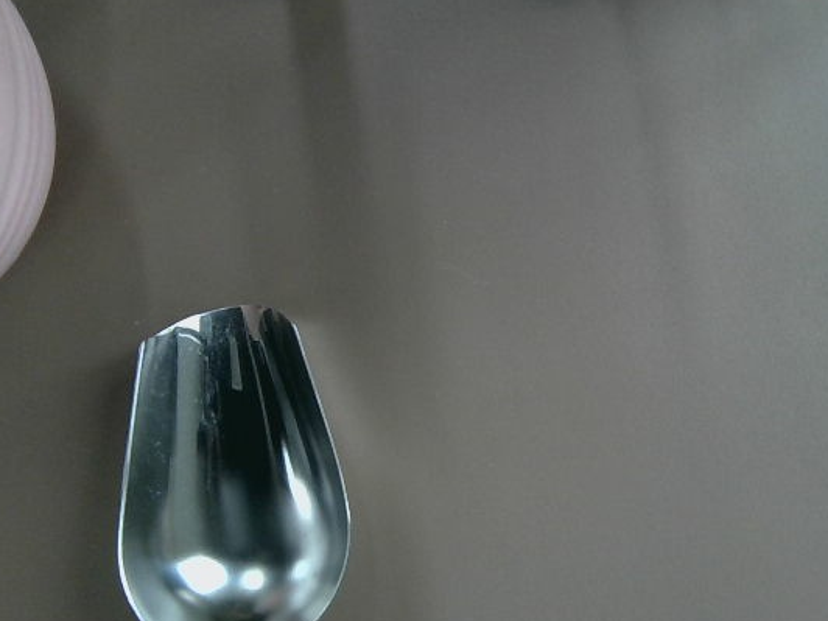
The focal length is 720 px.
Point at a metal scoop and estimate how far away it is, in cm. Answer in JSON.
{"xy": [232, 542], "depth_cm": 30.4}
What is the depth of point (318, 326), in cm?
33.2
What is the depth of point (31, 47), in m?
0.277
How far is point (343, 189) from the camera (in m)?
0.331
